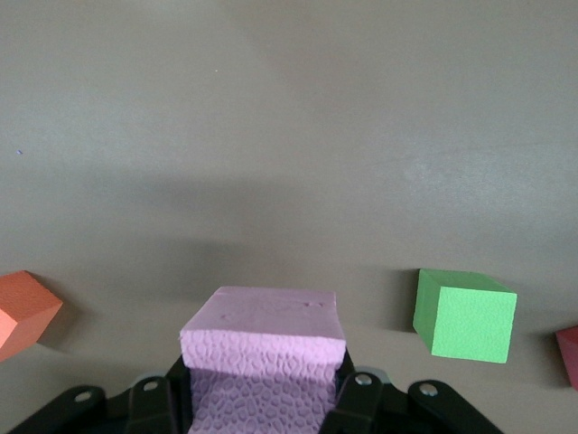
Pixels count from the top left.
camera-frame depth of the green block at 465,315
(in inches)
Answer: About 11.3 inches from the camera.
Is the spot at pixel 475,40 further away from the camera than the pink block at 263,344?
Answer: Yes.
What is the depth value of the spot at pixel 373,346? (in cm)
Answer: It's roughly 35.5 centimeters from the lens.
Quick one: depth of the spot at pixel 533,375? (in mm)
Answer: Close to 341 millimeters.
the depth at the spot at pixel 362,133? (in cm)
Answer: Roughly 33.5 centimeters.
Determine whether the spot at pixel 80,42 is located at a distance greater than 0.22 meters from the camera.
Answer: Yes.
